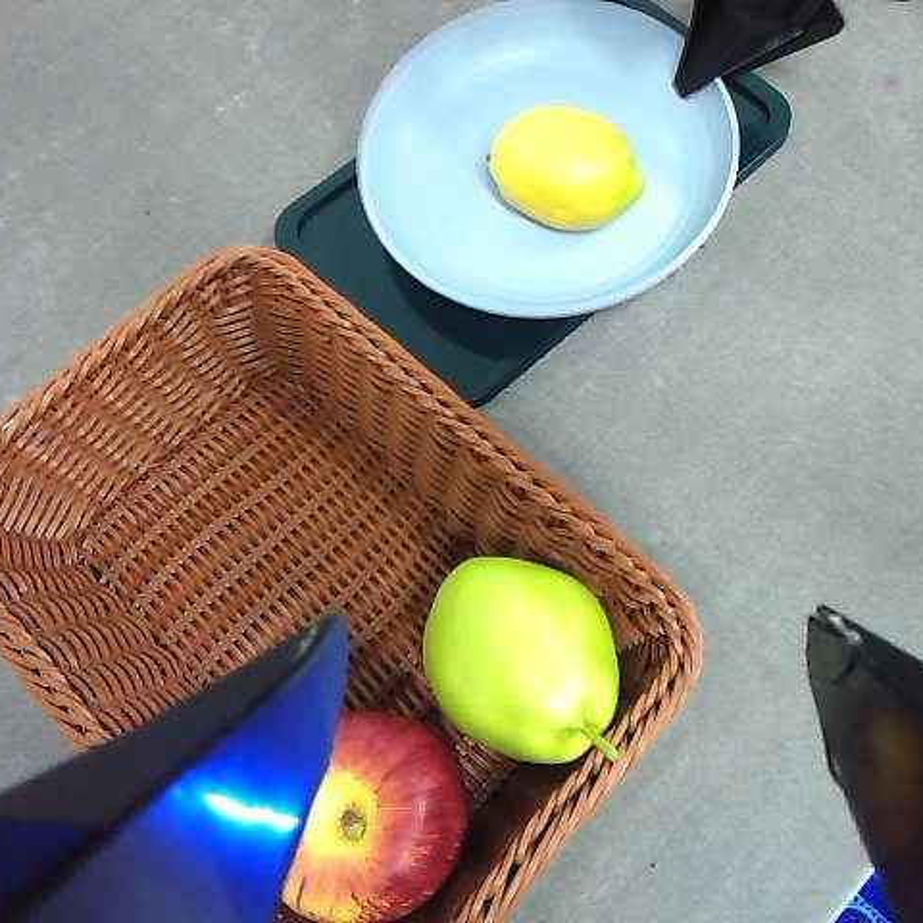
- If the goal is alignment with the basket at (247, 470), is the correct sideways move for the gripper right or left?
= left
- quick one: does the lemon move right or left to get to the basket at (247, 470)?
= left
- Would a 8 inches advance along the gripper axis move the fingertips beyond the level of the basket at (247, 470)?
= No
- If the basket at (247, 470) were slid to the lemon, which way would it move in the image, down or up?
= up
